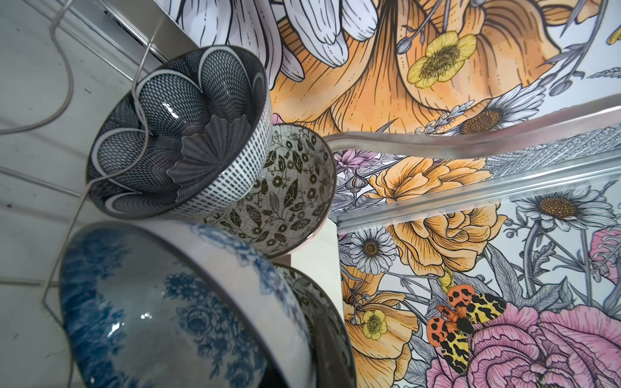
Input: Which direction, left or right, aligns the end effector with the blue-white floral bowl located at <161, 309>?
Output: left
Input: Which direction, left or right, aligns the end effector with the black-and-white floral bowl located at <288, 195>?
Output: left
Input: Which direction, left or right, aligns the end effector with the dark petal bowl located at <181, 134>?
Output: left
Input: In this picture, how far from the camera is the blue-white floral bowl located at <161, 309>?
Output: 12.0 cm
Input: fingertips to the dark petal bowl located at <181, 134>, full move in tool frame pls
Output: left 9.1 cm, up 5.8 cm, forward 10.9 cm
